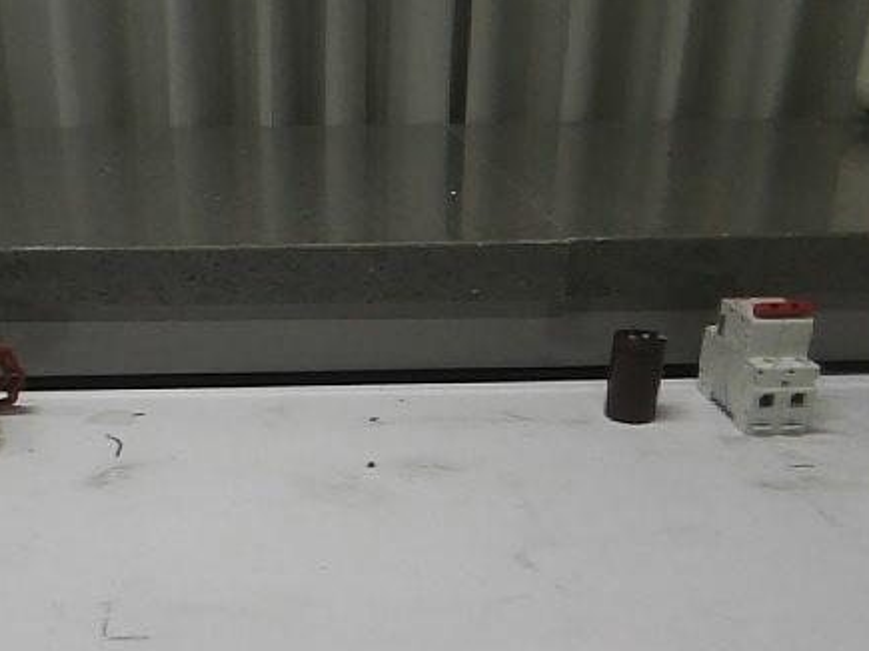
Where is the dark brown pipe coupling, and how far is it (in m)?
(636, 376), 0.577 m
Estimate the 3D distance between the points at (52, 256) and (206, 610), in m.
0.30
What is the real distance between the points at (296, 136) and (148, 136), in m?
0.20
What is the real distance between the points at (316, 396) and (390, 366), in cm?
5.8
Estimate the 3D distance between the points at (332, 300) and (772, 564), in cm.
30.9
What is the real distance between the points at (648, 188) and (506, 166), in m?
0.18
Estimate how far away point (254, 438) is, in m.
0.59
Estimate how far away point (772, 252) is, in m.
0.62
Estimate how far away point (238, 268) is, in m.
0.62
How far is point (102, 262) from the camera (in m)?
0.62
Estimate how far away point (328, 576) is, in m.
0.45
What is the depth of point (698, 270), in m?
0.62
